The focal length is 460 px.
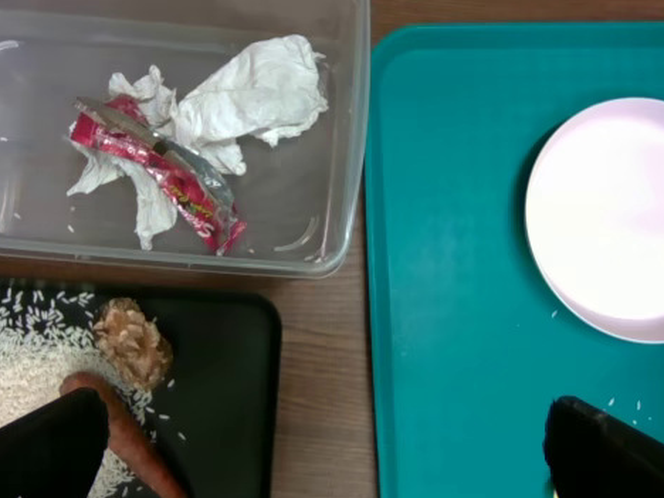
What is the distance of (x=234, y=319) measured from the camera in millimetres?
345

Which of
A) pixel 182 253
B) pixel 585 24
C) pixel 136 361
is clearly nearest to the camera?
pixel 136 361

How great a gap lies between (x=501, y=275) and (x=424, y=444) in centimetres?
14.0

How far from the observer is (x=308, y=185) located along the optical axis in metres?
0.354

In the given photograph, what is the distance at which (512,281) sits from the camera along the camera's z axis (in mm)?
357

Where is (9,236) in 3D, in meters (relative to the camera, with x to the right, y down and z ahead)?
(-0.242, -0.010, 0.341)

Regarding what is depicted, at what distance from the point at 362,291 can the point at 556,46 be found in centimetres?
25.9

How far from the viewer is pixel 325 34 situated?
36.2cm

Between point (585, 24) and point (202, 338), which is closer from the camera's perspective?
point (202, 338)

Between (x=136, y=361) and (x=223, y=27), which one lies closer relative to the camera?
(x=136, y=361)

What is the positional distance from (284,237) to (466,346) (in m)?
0.161

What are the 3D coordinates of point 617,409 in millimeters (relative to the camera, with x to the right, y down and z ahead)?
(218, 122, 350)

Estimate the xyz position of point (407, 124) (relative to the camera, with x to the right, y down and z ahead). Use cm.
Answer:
(6.0, -9.9, 36.7)

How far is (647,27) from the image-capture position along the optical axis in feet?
1.223

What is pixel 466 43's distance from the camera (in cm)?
37.4

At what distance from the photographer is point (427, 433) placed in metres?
0.342

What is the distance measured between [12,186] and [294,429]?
0.921 feet

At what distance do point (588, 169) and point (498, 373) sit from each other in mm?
177

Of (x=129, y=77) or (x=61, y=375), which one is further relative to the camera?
(x=129, y=77)

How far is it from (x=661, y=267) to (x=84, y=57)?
1.582 ft

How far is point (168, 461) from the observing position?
1.086 ft

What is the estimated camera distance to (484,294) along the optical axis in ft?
1.164

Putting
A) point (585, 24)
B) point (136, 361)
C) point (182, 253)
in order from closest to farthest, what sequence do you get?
point (136, 361) → point (182, 253) → point (585, 24)
